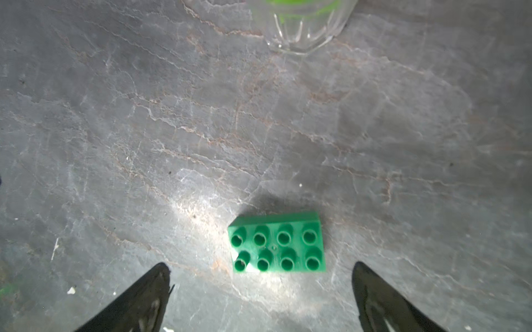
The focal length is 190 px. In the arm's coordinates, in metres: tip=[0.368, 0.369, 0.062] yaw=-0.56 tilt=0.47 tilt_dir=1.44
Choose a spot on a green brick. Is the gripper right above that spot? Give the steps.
Green brick: pixel (276, 242)
Where the gripper would land: (271, 243)
Gap right in the picture ≈ 0.003 m
Gap up in the picture ≈ 0.001 m
Picture right, in the arm's axes = (cos(yaw), sin(yaw)) = (cos(-0.56), sin(-0.56)) = (0.847, -0.531)
Picture up, in the arm's axes = (-sin(yaw), cos(yaw)) = (0.531, 0.847)
Move = gap right × picture right + gap up × picture up = 0.003 × (0.847, -0.531) + 0.001 × (0.531, 0.847) = (0.003, -0.001) m
Target = tip + move = (0.368, 0.369) + (0.003, -0.001) = (0.371, 0.368) m
Distance to move = √(0.003² + (-0.001)²) = 0.003 m
Lined up (within 0.02 m)? 0.003 < 0.02, so yes
